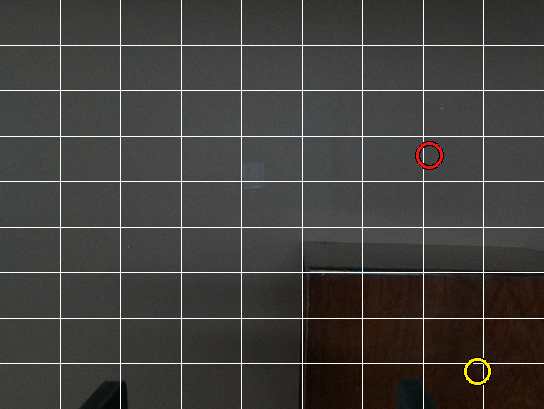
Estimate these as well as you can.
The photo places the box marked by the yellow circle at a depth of 313 millimetres.
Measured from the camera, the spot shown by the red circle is 523 millimetres away.
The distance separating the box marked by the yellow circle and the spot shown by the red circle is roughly 276 millimetres.
